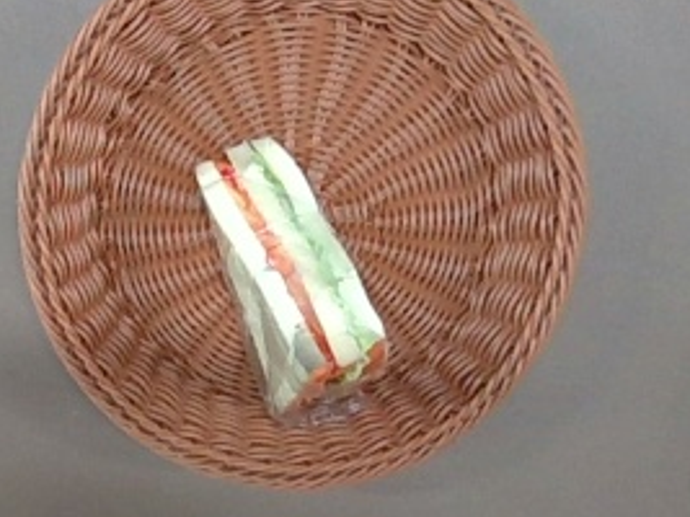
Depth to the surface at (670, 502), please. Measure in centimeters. Around 62.5 centimeters.
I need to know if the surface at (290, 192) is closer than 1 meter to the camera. Yes.
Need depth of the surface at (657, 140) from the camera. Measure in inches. Around 23.5 inches.
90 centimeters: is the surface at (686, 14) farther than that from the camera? No.
